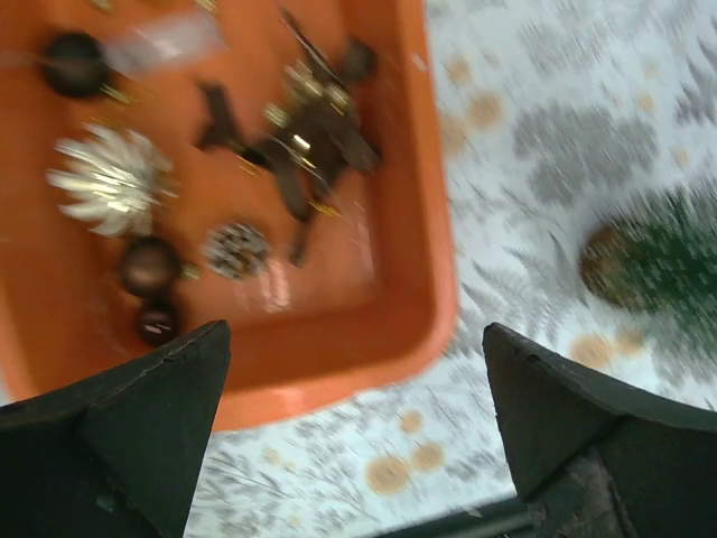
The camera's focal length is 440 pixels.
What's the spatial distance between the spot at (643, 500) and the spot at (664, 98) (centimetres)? 41.9
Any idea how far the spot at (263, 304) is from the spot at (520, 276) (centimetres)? 22.3
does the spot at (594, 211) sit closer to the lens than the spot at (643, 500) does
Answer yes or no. no
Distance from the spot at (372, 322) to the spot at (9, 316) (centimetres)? 23.0
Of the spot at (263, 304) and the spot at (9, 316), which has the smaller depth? spot at (9, 316)
